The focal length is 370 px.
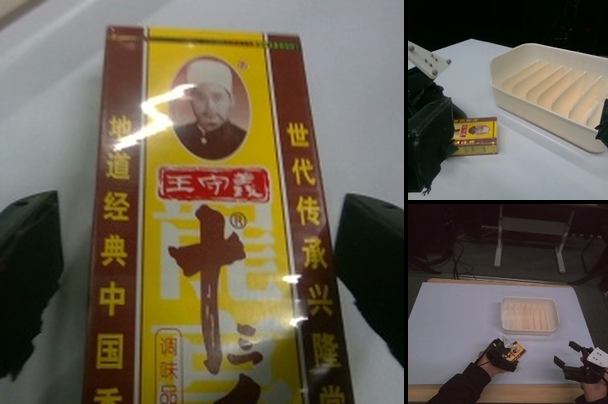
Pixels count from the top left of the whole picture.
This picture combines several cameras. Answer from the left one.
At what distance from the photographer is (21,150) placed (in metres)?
0.112

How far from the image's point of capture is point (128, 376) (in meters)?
0.075

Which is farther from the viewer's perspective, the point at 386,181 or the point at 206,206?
the point at 386,181

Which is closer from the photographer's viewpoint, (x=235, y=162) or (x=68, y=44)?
(x=235, y=162)

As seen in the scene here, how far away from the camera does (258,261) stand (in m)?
0.088

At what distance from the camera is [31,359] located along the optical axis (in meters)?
0.093

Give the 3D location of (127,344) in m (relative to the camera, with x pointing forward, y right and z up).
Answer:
(0.077, -0.016, -0.031)

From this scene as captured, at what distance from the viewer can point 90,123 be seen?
0.119 metres

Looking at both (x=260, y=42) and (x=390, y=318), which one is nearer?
(x=390, y=318)

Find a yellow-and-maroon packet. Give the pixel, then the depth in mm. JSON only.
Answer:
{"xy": [204, 227], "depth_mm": 89}

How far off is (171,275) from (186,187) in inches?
0.87

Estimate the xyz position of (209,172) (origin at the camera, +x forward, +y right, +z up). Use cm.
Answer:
(9.4, 0.2, 0.8)

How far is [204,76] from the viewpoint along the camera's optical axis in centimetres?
10.4

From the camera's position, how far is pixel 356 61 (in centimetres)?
14.7

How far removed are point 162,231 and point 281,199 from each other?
3.1cm

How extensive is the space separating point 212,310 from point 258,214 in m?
0.026

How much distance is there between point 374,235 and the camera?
3.16 inches

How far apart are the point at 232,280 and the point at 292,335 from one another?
18mm
